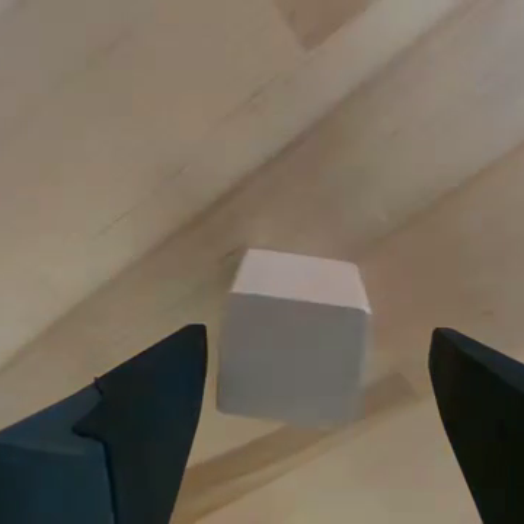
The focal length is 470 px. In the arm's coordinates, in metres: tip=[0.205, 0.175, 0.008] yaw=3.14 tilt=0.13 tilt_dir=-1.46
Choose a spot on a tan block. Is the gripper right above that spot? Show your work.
Tan block: pixel (290, 335)
Spot straight below the gripper: (320, 348)
Offset right in the image: about -0.007 m
Offset up in the image: about 0.009 m
Image right, in the arm's axes = (cos(yaw), sin(yaw)) = (cos(3.14), sin(3.14)) = (-1.000, 0.002)
Image up, in the arm's axes = (-sin(yaw), cos(yaw)) = (-0.002, -1.000)
Move = offset right * image right + offset up * image up = -0.007 * (-1.000, 0.002) + 0.009 * (-0.002, -1.000) = (0.007, -0.009) m
New position = tip + move = (0.205, 0.175) + (0.007, -0.009) = (0.212, 0.166) m
Length of the move = sqrt(0.007^2 + (-0.009)^2) = 0.011 m
Lined up (within 0.02 m)? 0.011 < 0.02, so yes
